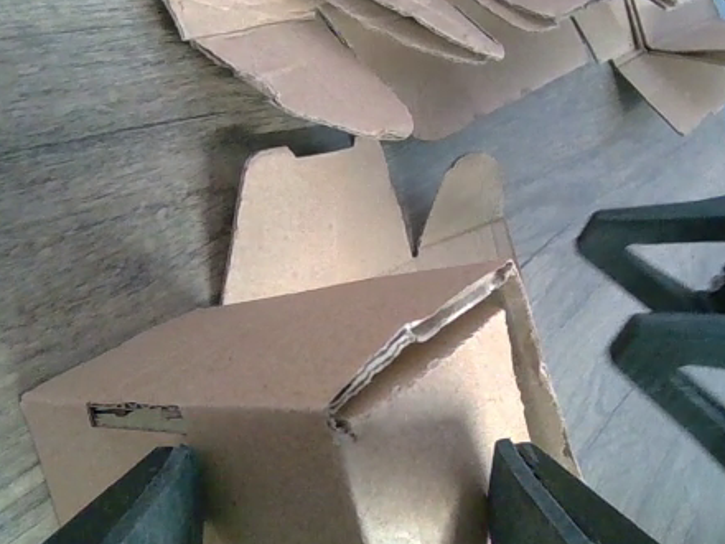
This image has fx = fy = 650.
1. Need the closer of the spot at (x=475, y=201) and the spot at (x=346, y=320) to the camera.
the spot at (x=346, y=320)
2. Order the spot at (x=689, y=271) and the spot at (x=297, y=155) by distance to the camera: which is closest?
the spot at (x=297, y=155)
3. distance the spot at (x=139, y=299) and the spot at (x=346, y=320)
7.2 cm
